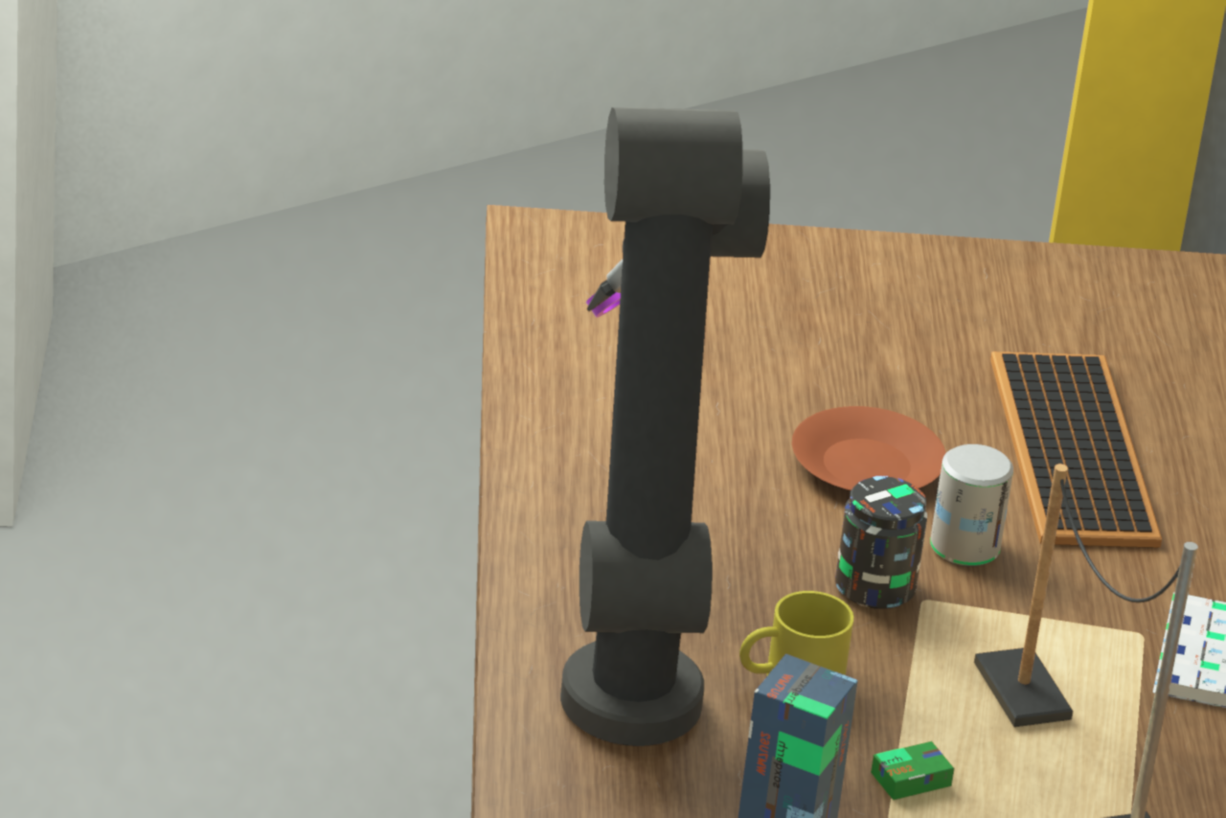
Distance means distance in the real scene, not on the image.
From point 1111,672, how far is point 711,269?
828 mm

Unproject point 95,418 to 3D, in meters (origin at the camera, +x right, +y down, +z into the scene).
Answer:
(-0.756, 0.013, 6.143)

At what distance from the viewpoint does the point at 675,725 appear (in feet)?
13.432

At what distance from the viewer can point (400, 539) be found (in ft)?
19.531

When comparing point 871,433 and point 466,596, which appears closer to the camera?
point 871,433

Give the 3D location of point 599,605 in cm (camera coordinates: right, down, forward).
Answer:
(-1.3, 18.8, 401.4)

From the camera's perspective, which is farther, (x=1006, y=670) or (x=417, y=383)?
(x=417, y=383)

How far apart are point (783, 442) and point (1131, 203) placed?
5.097ft

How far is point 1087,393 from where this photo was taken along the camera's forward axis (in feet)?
15.319

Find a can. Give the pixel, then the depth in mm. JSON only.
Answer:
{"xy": [971, 505], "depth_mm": 4351}

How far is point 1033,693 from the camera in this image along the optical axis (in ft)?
13.769

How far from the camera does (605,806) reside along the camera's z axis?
4014 millimetres

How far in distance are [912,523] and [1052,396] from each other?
449 mm

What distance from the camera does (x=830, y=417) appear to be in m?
4.581

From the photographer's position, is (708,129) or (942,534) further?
(942,534)

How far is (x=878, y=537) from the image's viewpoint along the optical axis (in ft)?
13.998

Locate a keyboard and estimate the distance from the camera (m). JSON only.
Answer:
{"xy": [1079, 437], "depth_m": 4.593}

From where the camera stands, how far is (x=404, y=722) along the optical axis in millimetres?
5603

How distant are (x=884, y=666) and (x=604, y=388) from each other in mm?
554
